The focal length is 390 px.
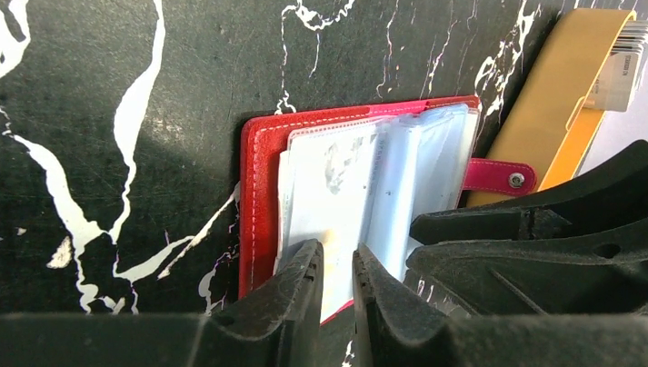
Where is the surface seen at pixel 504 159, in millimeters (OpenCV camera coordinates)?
(120, -16, 254)

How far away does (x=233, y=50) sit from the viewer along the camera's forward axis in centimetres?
10.5

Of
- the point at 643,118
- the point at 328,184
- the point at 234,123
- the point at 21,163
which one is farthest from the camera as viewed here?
the point at 643,118

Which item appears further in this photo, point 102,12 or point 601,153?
point 601,153

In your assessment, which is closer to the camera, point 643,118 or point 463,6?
point 463,6

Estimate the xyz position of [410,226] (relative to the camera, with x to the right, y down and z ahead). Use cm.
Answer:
(4.5, 2.2, 20.0)

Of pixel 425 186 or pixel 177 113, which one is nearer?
pixel 177 113

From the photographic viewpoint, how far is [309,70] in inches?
4.98

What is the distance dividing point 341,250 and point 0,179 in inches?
4.54

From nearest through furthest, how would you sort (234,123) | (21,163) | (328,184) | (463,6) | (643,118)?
(21,163) < (234,123) < (328,184) < (463,6) < (643,118)

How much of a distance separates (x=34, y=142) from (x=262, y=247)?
0.229 ft

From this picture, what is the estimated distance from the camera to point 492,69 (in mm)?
229

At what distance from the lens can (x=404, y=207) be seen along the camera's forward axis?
176 mm

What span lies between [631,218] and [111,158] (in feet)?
0.71

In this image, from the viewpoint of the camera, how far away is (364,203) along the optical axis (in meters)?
0.17

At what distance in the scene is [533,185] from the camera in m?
0.23

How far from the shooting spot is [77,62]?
0.267 feet

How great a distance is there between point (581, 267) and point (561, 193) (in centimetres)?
4.8

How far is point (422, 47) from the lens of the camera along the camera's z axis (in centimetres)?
16.8

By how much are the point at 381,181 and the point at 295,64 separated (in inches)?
2.67

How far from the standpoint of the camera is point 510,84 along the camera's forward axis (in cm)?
25.9

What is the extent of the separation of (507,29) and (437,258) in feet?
0.47

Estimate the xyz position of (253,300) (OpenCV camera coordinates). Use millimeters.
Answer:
(-15, 26, 86)
